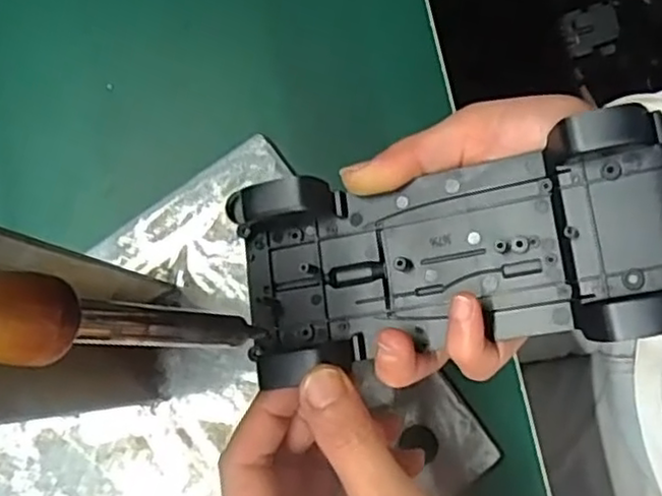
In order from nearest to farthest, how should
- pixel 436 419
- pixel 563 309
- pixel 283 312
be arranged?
pixel 563 309 < pixel 283 312 < pixel 436 419

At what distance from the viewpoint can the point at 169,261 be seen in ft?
1.13

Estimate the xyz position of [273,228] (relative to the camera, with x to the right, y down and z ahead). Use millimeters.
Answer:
(-23, -8, 290)

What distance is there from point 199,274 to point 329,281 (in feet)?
0.28

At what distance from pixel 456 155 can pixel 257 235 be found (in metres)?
0.09

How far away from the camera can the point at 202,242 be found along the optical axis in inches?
13.53

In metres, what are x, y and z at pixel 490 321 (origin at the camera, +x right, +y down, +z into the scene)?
(0.060, 0.027, 0.252)

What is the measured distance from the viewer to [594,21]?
0.96 metres

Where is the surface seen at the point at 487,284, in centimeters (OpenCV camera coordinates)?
(6.0, 1.4, 25.6)

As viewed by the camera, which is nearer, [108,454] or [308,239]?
[308,239]

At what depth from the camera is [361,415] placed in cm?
24.6

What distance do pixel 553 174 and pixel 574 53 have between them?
82.1 centimetres

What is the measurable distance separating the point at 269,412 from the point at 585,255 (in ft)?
0.43

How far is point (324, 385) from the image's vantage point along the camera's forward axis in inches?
9.85

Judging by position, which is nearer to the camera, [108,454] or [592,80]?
[108,454]

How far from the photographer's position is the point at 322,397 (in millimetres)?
250

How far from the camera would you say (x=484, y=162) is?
26.2 centimetres

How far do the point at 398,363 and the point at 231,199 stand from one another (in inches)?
5.26

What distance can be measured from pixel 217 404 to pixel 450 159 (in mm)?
160

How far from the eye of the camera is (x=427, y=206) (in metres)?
0.27

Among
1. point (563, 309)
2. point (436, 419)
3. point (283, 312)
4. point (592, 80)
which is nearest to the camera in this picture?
point (563, 309)

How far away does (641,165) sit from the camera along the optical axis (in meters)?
0.23

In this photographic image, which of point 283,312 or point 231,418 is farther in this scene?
point 231,418
